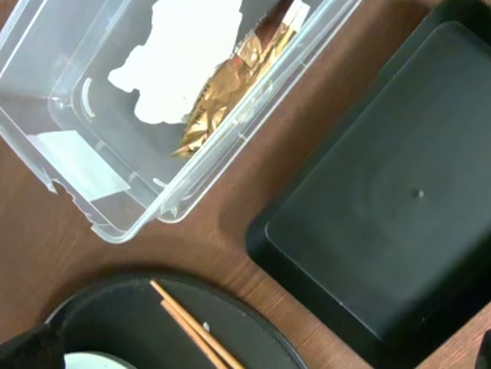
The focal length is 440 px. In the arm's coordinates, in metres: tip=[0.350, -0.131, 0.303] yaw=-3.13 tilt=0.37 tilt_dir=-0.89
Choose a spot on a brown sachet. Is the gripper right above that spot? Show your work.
Brown sachet: at (239, 73)
Spot straight below the gripper: (350, 183)
Offset right in the picture ≈ -0.095 m
Offset up in the picture ≈ 0.096 m
Picture right, in the arm's axes = (cos(yaw), sin(yaw)) = (cos(-3.13), sin(-3.13)) = (-1.000, -0.012)
Picture up, in the arm's axes = (-sin(yaw), cos(yaw)) = (0.012, -1.000)
Move = offset right * picture right + offset up * picture up = -0.095 * (-1.000, -0.012) + 0.096 * (0.012, -1.000) = (0.096, -0.095) m
New position = tip + move = (0.350, -0.131) + (0.096, -0.095) = (0.446, -0.226) m
Length of the move = sqrt(0.096^2 + (-0.095)^2) = 0.135 m
Lined up (within 0.02 m)? 0.135 >= 0.02, so no
